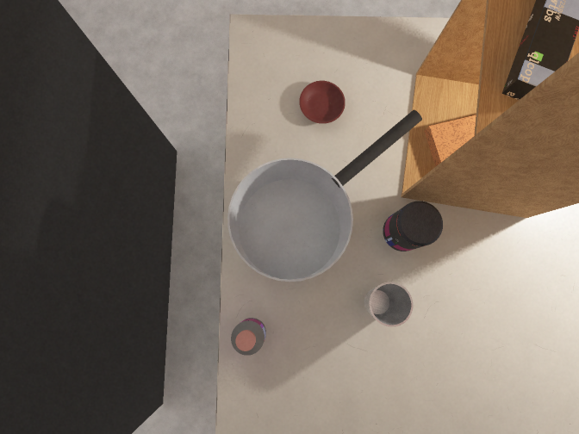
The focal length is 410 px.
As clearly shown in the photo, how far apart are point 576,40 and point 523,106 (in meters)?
0.20

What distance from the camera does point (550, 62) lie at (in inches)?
17.90

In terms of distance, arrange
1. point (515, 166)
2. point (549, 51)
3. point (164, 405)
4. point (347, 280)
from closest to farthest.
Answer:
point (549, 51) → point (515, 166) → point (347, 280) → point (164, 405)

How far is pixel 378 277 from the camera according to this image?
29.72 inches

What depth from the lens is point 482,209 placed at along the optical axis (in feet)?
2.53

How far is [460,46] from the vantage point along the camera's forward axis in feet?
2.33

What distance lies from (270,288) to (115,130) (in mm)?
667

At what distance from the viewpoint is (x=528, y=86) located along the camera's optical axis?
455 millimetres

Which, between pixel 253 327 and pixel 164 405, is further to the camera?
pixel 164 405

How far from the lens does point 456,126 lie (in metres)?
0.77

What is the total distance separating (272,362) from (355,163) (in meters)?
0.38

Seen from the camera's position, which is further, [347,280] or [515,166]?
[347,280]

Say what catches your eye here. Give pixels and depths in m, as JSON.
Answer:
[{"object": "bowl", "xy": [322, 102], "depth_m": 0.808}, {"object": "pot", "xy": [299, 212], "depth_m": 0.770}, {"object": "can", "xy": [413, 226], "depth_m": 0.660}, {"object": "bottle", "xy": [248, 336], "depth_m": 0.624}]

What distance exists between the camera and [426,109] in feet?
2.64

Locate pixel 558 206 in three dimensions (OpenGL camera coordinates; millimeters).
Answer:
(441, 17, -672)

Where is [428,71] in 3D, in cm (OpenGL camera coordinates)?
(27.0, 28.4, -79.9)

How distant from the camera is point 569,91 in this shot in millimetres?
351

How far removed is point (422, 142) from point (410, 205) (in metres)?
0.19
